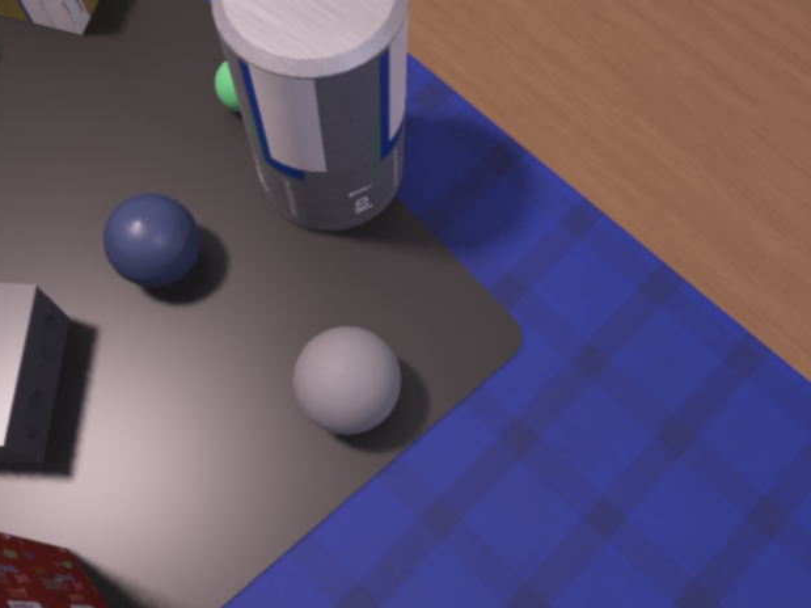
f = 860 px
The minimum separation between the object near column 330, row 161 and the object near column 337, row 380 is 5 cm.
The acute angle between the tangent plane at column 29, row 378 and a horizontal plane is 90 deg.
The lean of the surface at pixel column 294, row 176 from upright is 0 deg.
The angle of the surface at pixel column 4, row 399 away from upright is 90 deg.
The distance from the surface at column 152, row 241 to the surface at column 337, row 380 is 10 cm.
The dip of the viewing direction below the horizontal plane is 69 deg.
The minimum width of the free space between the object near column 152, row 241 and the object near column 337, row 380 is 6 cm.
